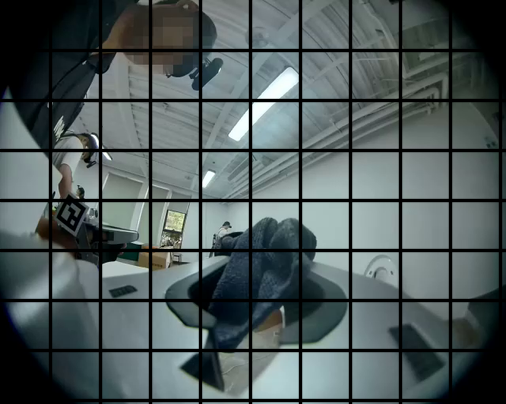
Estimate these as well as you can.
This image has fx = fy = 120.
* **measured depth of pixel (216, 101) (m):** 1.36
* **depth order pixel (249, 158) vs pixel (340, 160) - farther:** pixel (249, 158)
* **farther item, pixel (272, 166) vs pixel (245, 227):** pixel (245, 227)
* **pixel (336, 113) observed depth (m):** 1.28
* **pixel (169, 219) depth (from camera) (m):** 3.59
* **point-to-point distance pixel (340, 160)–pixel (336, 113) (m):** 0.70
